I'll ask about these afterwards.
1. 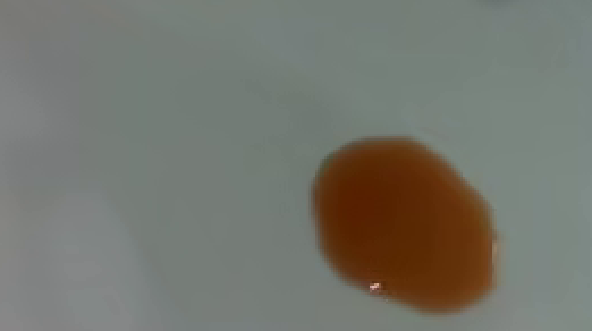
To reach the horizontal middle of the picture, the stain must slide left.
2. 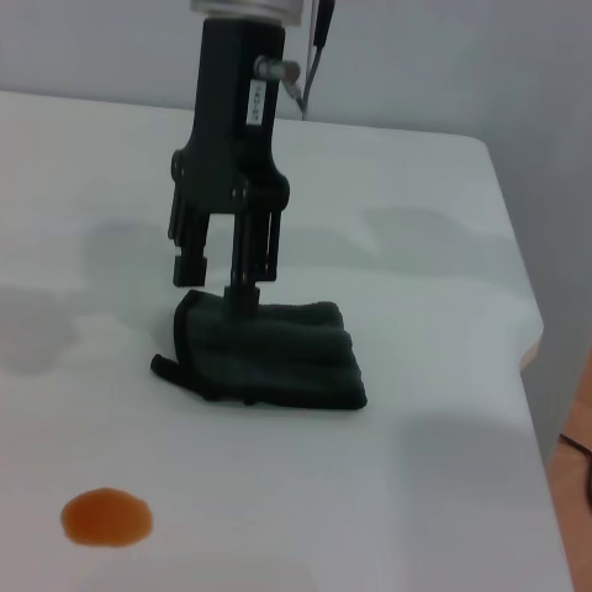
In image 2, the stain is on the left.
